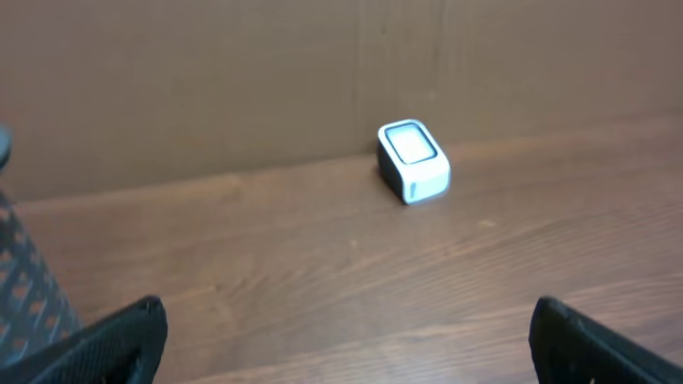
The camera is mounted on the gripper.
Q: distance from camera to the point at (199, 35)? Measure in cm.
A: Somewhere near 50 centimeters.
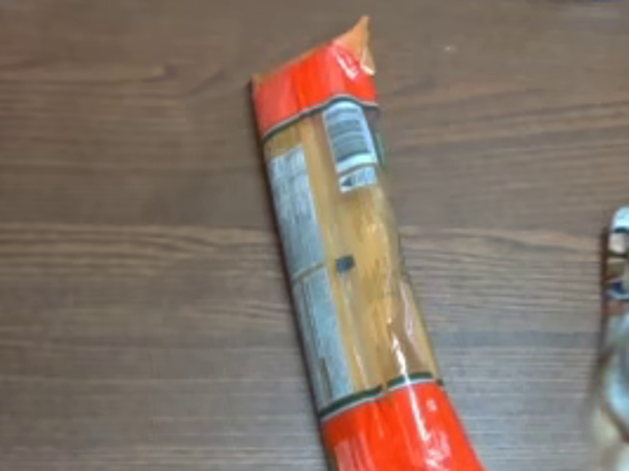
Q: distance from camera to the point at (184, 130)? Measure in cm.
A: Somewhere near 52 centimeters.
